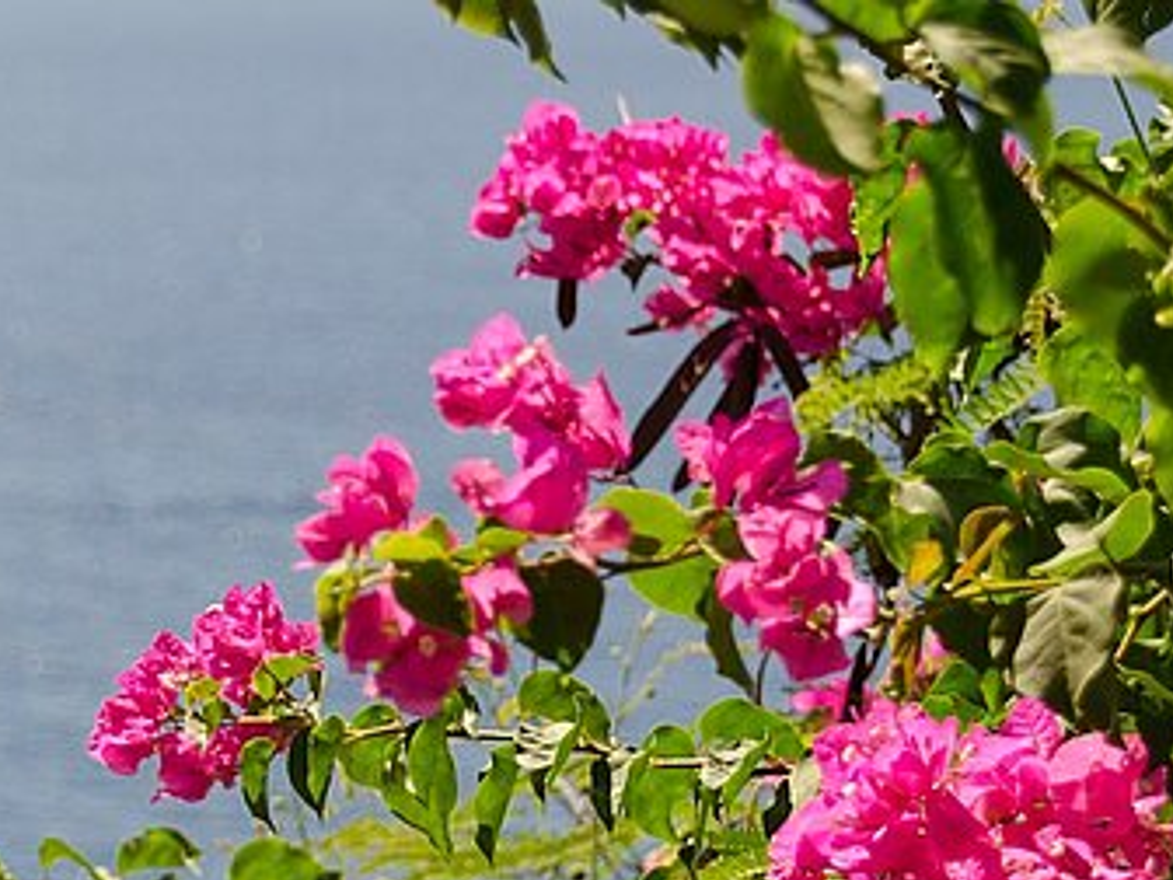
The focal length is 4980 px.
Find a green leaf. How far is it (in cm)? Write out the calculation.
Position in the image: (961, 242)
Edges: (954, 350), (961, 134)
Size in the image = sqrt((961 - 954)^2 + (350 - 134)^2) = 216 px
Physical size ≈ 8.7 cm
Distance = focal length * physical size / size in the image = 4980 * 8.7 / 216 = 200.6 cm
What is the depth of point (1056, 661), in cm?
220.3
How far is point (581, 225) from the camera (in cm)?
318.2
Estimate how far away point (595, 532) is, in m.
2.291
